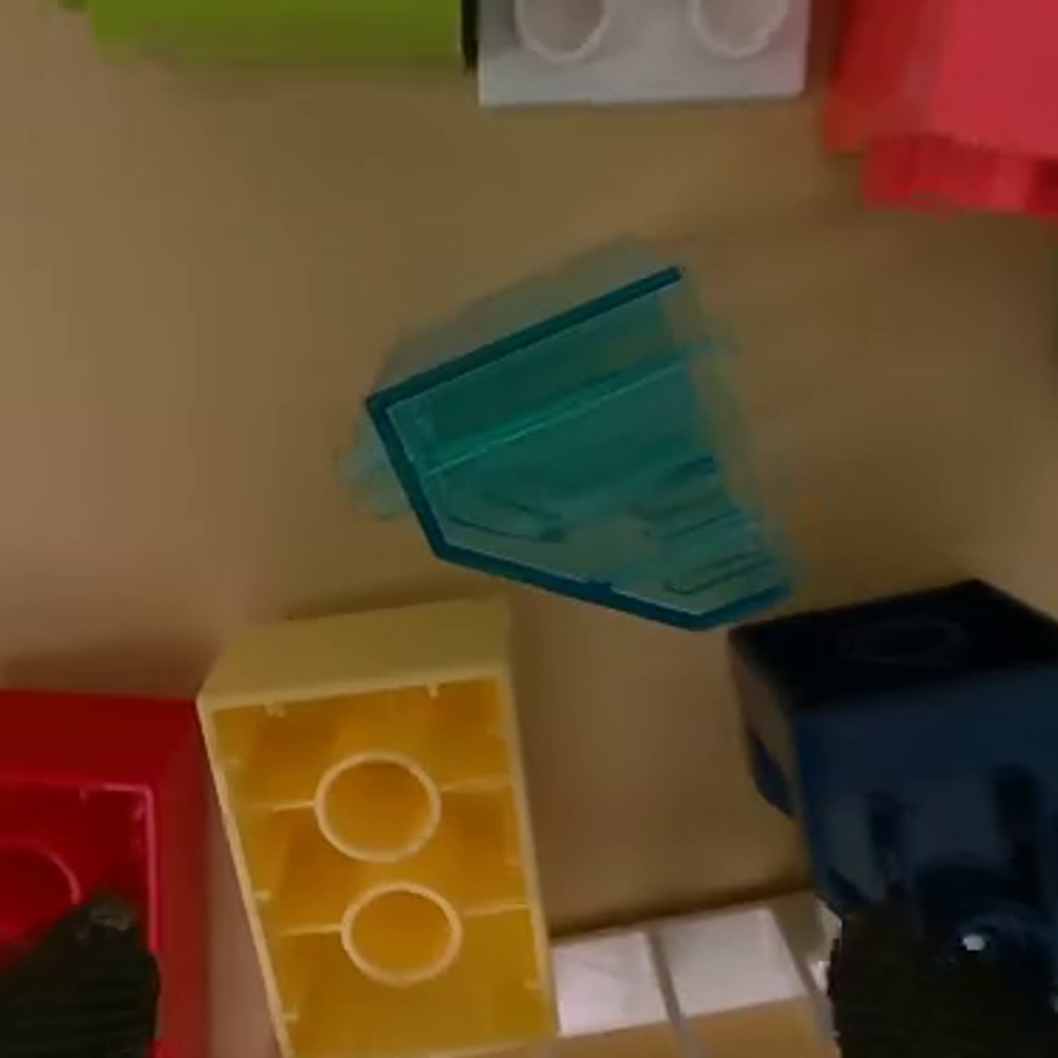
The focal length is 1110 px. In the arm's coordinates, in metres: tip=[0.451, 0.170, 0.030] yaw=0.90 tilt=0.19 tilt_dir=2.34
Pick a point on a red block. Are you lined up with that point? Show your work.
Red block: pixel (9, 803)
Spot straight below the gripper: (478, 803)
Error right in the image ~ -0.053 m
Error up in the image ~ -0.001 m
Image right, in the arm's axes = (cos(yaw), sin(yaw)) = (cos(0.90), sin(0.90)) = (0.622, 0.783)
Image up, in the arm's axes = (-sin(yaw), cos(yaw)) = (-0.783, 0.622)
Move = error right * image right + error up * image up = -0.053 * (0.622, 0.783) + (-0.001) * (-0.783, 0.622) = (-0.032, -0.042) m
New position = tip + move = (0.451, 0.170) + (-0.032, -0.042) = (0.419, 0.128) m
Length of the move = sqrt((-0.032)**2 + (-0.042)**2) = 0.053 m
Lined up (within 0.02 m)? 0.053 >= 0.02, so no
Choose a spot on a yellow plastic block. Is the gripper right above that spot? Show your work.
Yellow plastic block: pixel (362, 732)
Spot straight below the gripper: (478, 803)
Error right in the image ~ -0.013 m
Error up in the image ~ 0.008 m
Image right, in the arm's axes = (cos(yaw), sin(yaw)) = (cos(0.90), sin(0.90)) = (0.622, 0.783)
Image up, in the arm's axes = (-sin(yaw), cos(yaw)) = (-0.783, 0.622)
Move = error right * image right + error up * image up = -0.013 * (0.622, 0.783) + 0.008 * (-0.783, 0.622) = (-0.014, -0.005) m
New position = tip + move = (0.451, 0.170) + (-0.014, -0.005) = (0.437, 0.165) m
Length of the move = sqrt((-0.014)**2 + (-0.005)**2) = 0.015 m
Lined up (within 0.02 m)? 0.015 < 0.02, so yes
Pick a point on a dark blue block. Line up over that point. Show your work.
Dark blue block: pixel (939, 732)
Spot straight below the gripper: (478, 803)
Error right in the image ~ 0.045 m
Error up in the image ~ 0.012 m
Image right, in the arm's axes = (cos(yaw), sin(yaw)) = (cos(0.90), sin(0.90)) = (0.622, 0.783)
Image up, in the arm's axes = (-sin(yaw), cos(yaw)) = (-0.783, 0.622)
Move = error right * image right + error up * image up = 0.045 * (0.622, 0.783) + 0.012 * (-0.783, 0.622) = (0.019, 0.043) m
New position = tip + move = (0.451, 0.170) + (0.019, 0.043) = (0.470, 0.213) m
Length of the move = sqrt(0.019**2 + 0.043**2) = 0.047 m
Lined up before the move (within 0.02 m)? 0.047 >= 0.02, so no
